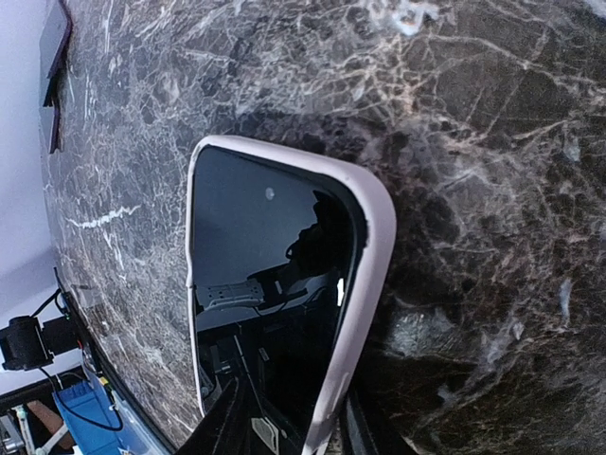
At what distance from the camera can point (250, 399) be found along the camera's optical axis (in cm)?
10.8

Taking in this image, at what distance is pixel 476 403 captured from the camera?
68 mm

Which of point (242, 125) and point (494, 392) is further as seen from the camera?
point (242, 125)

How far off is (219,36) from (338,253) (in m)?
0.09

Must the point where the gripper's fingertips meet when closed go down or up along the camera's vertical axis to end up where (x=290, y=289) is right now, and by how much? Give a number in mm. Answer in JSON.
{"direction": "up", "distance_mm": 36}

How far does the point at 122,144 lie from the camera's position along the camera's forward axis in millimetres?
174

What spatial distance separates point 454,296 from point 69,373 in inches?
35.91

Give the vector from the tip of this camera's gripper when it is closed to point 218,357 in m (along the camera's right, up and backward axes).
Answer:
(-0.030, 0.001, -0.026)

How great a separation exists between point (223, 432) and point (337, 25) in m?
0.11

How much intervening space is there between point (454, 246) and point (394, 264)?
1.6 centimetres

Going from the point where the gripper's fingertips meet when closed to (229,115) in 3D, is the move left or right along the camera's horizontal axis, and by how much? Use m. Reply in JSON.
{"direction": "left", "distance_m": 0.023}

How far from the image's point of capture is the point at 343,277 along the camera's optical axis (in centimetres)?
7.1

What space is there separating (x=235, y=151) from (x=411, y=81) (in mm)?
50

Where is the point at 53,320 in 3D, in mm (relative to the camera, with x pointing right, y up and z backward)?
(-416, -160, -439)

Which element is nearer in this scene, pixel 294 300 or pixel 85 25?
pixel 294 300

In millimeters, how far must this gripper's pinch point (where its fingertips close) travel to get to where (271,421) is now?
19

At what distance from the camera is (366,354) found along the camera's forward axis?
0.291ft

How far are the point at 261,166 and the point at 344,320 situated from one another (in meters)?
0.04

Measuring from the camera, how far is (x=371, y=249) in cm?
6.6

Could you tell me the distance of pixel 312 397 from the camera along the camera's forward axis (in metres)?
0.08

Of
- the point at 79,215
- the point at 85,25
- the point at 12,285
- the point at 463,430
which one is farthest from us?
the point at 12,285

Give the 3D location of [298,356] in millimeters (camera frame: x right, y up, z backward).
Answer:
(1, -36, -86)

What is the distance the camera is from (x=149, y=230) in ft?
0.55

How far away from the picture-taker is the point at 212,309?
114 millimetres

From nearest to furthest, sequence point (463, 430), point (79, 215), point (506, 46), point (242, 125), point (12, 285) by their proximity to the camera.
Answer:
1. point (506, 46)
2. point (463, 430)
3. point (242, 125)
4. point (79, 215)
5. point (12, 285)

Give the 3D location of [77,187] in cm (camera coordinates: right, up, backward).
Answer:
(-22.0, 4.2, -27.7)
